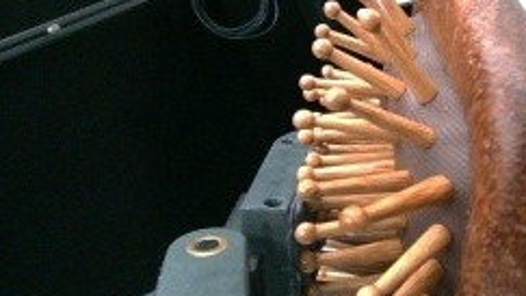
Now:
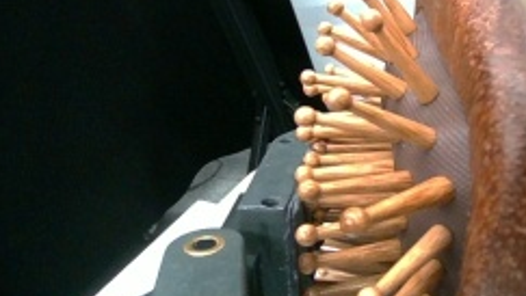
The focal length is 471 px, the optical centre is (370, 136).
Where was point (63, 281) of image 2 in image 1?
hidden
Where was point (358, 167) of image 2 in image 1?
moved
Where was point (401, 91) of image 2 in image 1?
moved
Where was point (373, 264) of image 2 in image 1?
moved
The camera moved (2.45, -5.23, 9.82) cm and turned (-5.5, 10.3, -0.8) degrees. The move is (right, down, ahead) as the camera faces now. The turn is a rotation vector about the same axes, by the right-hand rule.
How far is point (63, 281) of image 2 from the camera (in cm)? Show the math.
In image 1: hidden, so can't triangulate
Estimated depth ≈ 123.8 cm
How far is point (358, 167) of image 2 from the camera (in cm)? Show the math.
In image 1: it moved, so can't triangulate
Estimated depth ≈ 9.4 cm
